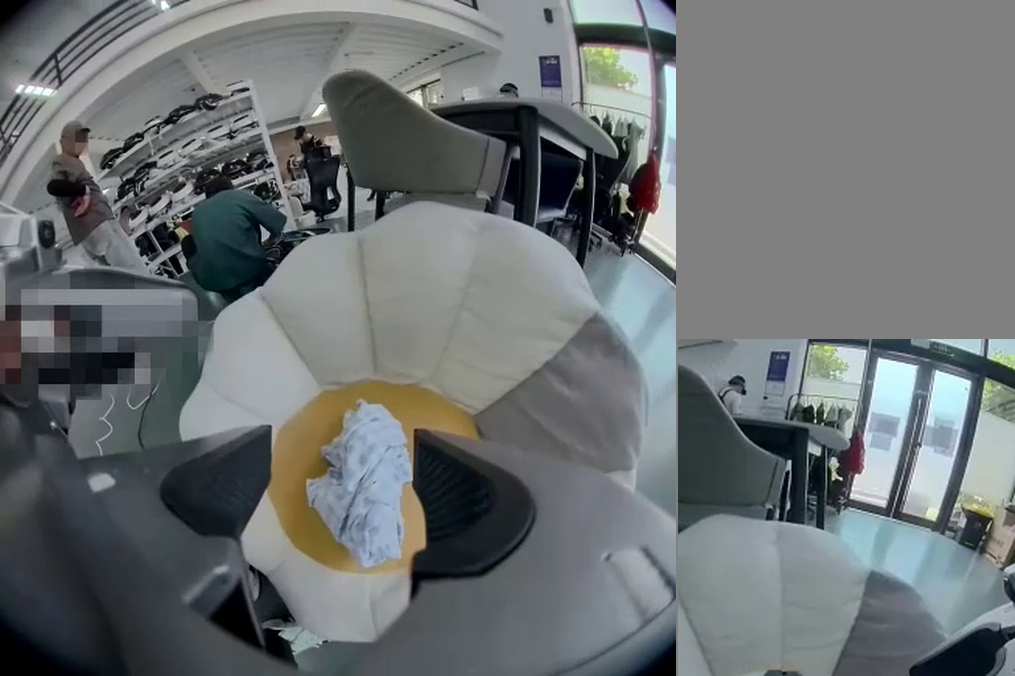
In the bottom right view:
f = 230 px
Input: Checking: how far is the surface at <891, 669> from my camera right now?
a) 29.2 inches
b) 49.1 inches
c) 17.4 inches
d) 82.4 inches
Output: c) 17.4 inches
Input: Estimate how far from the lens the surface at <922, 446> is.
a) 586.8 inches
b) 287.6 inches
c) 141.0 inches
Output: c) 141.0 inches
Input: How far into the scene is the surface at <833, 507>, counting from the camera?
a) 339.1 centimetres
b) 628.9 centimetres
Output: a) 339.1 centimetres
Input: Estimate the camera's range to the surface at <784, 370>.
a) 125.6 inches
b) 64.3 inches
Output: a) 125.6 inches
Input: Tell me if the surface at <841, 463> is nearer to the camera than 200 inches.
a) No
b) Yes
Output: b) Yes
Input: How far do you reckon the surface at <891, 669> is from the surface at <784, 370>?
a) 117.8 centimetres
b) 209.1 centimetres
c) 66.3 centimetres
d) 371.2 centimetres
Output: d) 371.2 centimetres
